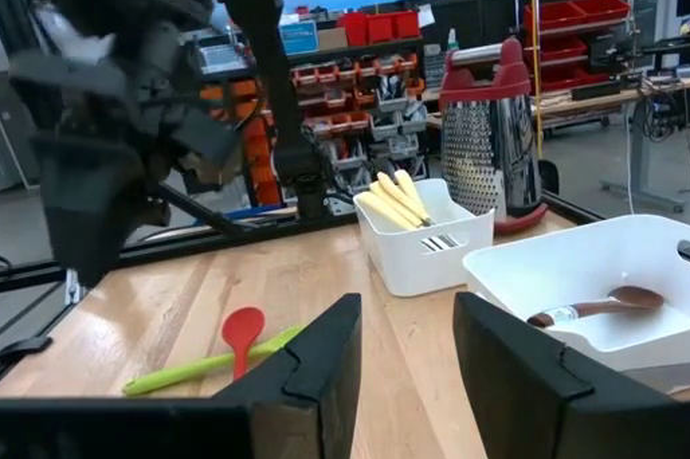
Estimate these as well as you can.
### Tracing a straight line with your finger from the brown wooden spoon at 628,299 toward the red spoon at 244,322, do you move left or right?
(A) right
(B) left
B

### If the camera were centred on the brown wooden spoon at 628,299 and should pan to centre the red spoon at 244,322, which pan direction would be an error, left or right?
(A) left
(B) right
B

